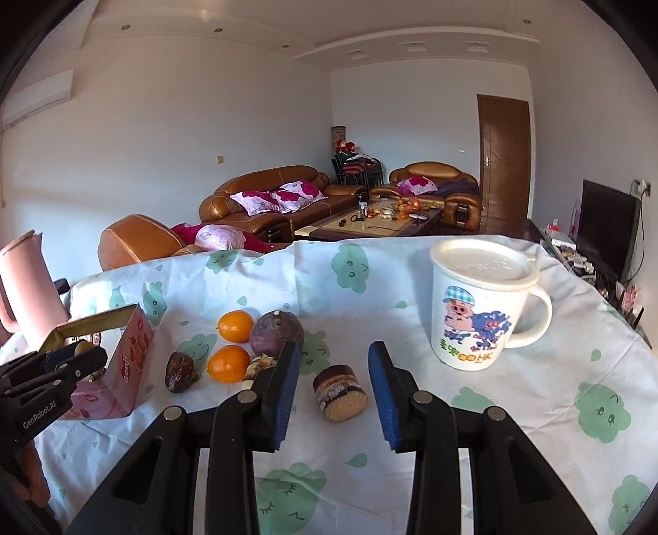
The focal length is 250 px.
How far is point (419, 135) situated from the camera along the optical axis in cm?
344.6

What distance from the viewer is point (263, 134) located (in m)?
2.889

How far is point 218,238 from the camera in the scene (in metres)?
1.301

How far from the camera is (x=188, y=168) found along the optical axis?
2.181 m

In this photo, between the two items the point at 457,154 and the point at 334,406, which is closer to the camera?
the point at 334,406

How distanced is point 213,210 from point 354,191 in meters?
1.937

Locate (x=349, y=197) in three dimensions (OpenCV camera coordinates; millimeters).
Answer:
(227, -1116, 3160)

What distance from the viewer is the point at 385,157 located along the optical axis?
3889mm

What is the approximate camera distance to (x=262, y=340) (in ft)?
0.687

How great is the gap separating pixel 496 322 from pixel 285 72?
4.282 meters

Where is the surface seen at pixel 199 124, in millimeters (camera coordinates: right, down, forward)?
(-1470, -1772, 2113)

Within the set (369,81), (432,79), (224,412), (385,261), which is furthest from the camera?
(369,81)

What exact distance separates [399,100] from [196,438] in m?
4.645

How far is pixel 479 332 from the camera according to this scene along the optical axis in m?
0.170

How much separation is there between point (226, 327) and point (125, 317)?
177mm

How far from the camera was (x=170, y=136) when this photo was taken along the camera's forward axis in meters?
1.886

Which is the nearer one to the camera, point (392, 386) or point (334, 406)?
point (392, 386)
